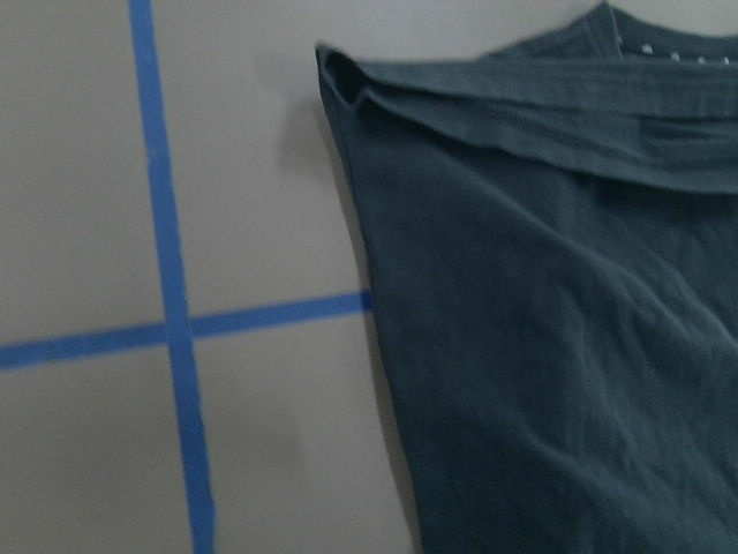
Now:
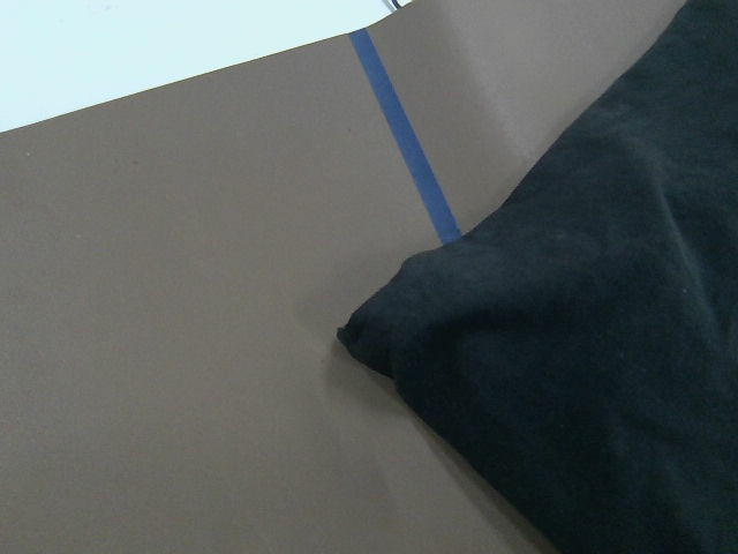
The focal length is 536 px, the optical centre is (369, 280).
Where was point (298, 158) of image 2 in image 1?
out of view
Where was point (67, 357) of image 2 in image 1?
out of view
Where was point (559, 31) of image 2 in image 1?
out of view
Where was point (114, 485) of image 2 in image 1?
out of view
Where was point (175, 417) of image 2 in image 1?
out of view
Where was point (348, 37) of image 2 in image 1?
out of view
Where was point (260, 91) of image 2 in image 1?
out of view
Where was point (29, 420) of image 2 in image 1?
out of view
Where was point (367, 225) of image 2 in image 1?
out of view
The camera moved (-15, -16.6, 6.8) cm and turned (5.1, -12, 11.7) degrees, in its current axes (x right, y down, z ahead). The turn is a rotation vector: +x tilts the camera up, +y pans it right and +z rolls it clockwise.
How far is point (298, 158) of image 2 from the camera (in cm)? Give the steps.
In image 1: out of view, so can't triangulate
Depth by eye ≈ 26.4 cm
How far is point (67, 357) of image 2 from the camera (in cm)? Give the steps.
In image 1: out of view, so can't triangulate
Depth by eye ≈ 23.2 cm
